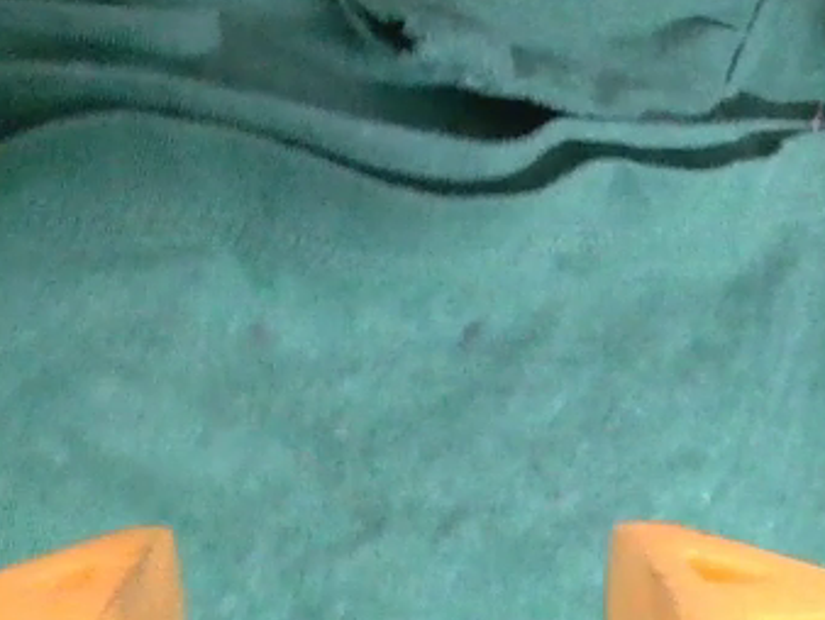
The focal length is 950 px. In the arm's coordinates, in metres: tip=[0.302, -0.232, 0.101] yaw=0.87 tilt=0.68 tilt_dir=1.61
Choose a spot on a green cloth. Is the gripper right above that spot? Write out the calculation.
Green cloth: at (320, 364)
Where the gripper would land: (152, 415)
Gap right in the picture ≈ 0.034 m
Gap up in the picture ≈ 0.005 m
Picture right, in the arm's axes = (cos(yaw), sin(yaw)) = (cos(0.87), sin(0.87)) = (0.645, 0.764)
Picture up, in the arm's axes = (-sin(yaw), cos(yaw)) = (-0.764, 0.645)
Move = gap right · picture right + gap up · picture up = 0.034 · (0.645, 0.764) + 0.005 · (-0.764, 0.645) = (0.018, 0.029) m
Goal = tip + move = (0.302, -0.232) + (0.018, 0.029) = (0.320, -0.203) m
Distance to move = √(0.018² + 0.029²) = 0.034 m
Lined up (within 0.02 m)? 0.034 ≥ 0.02, so no
